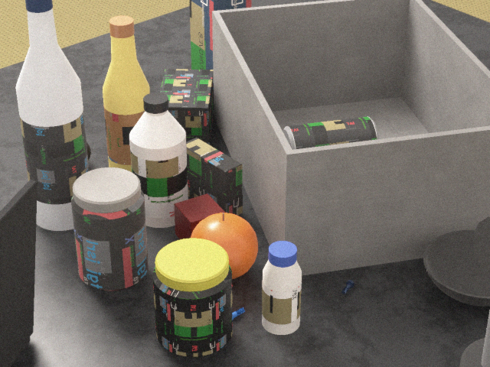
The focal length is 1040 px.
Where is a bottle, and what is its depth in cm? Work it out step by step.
Position in the image: (122, 92)
Edge pixels: (102, 94), (148, 94)
Span in pixels = 148 - 102 = 46 px
Actual span ~ 5.8 cm
Distance from the camera = focal length * actual span / span in pixels = 1040 * 5.8 / 46 = 131.1 cm
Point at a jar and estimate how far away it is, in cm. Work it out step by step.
Position in the image: (193, 297)
Edge pixels: (191, 238), (194, 356)
Span in pixels = sqrt((194 - 191)**2 + (356 - 238)**2) = 118 px
Actual span ~ 12.4 cm
Distance from the camera = focal length * actual span / span in pixels = 1040 * 12.4 / 118 = 109.3 cm
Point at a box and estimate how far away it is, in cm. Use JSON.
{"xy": [214, 176], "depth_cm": 129.7}
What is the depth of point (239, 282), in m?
1.210
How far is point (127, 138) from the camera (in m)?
1.331
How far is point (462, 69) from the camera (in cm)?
135.4
